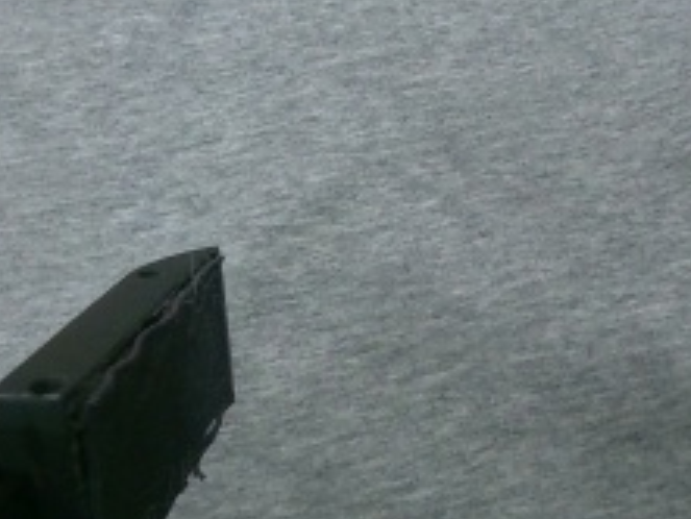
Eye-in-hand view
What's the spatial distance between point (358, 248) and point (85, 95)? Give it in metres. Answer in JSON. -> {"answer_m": 0.066}
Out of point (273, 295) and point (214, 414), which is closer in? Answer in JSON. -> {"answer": "point (214, 414)"}
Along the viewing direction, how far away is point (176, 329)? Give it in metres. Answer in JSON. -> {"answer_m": 0.081}
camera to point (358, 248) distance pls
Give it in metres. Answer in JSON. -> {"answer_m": 0.132}
